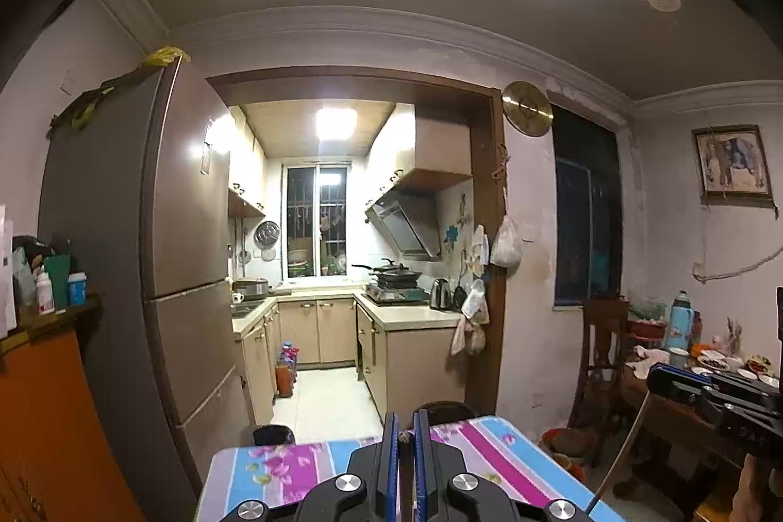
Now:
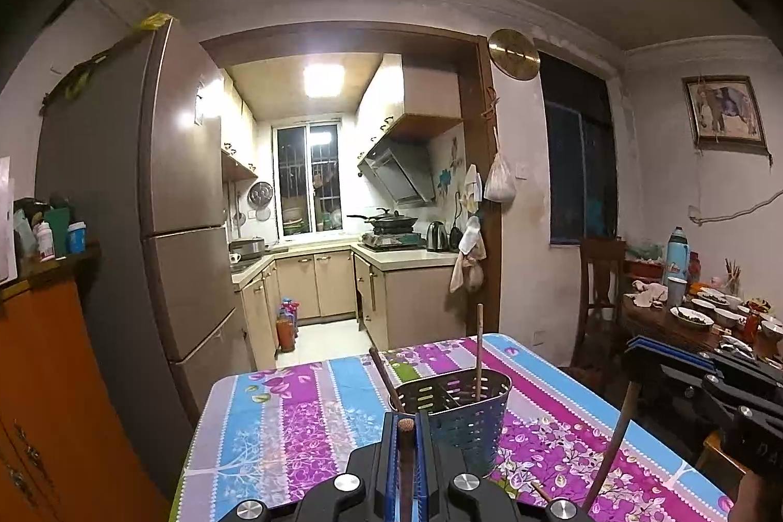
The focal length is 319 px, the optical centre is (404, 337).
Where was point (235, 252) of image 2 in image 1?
[239, 292]
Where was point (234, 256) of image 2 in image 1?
[237, 296]
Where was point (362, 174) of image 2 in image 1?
[369, 221]
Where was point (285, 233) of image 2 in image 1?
[289, 275]
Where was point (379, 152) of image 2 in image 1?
[387, 202]
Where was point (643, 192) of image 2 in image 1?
[648, 249]
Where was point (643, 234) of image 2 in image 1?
[646, 290]
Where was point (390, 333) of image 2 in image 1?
[389, 393]
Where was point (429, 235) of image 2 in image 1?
[433, 292]
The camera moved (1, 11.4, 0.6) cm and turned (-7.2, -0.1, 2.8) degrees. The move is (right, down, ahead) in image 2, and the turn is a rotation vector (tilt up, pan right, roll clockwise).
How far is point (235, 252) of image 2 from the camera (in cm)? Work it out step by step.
Same point in image 1: (239, 292)
Lens distortion: too large to triangulate
Estimated depth ≈ 256.0 cm
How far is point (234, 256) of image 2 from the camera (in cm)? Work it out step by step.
Same point in image 1: (237, 296)
Lens distortion: too large to triangulate
Estimated depth ≈ 252.3 cm
